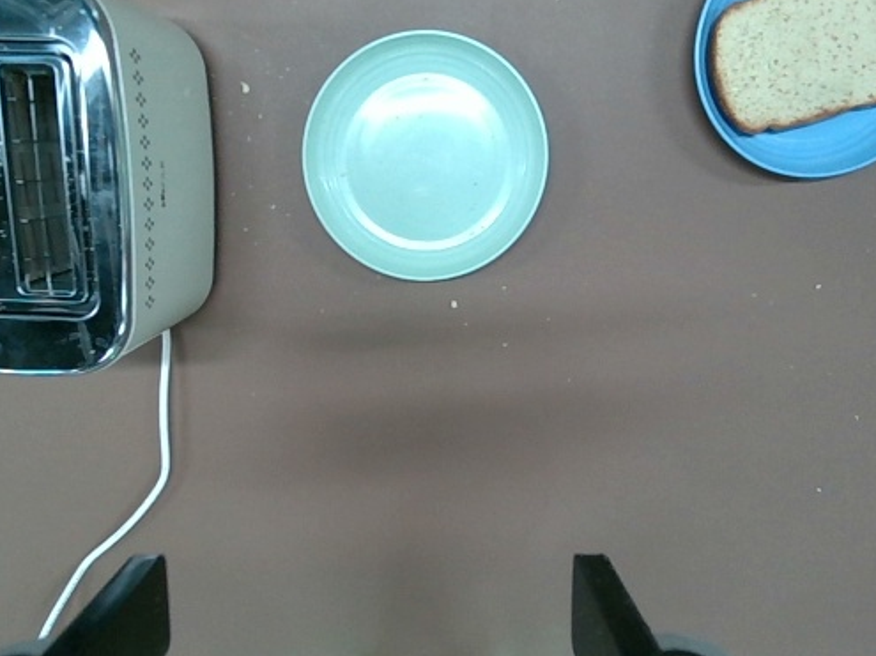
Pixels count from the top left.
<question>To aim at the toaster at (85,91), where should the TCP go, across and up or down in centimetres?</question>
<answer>left: 18.5 cm, then up: 17.0 cm</answer>
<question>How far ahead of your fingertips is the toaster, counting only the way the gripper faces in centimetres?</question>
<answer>about 25.3 cm</answer>
